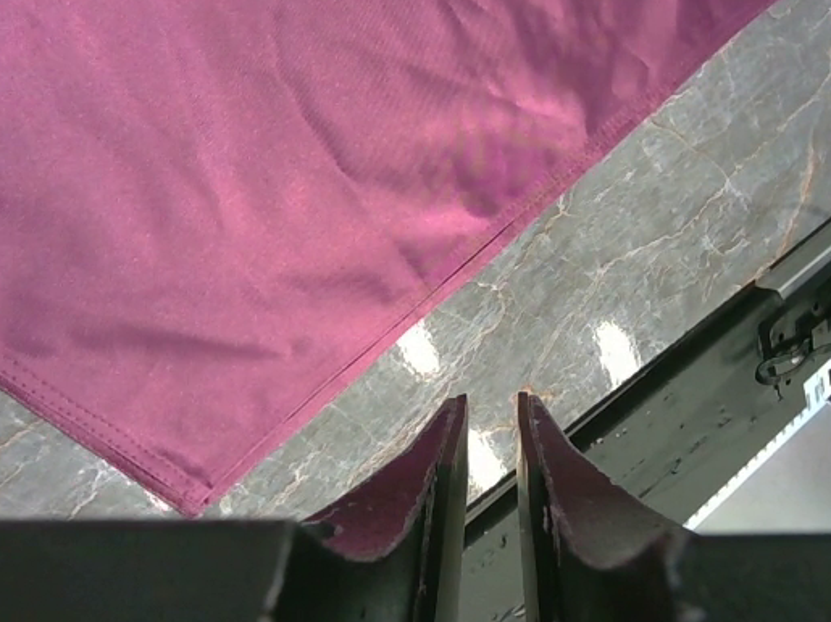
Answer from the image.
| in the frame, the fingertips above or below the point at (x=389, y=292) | below |
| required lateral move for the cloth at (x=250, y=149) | left |
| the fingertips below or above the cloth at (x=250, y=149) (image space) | below |
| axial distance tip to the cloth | 12.2 cm |
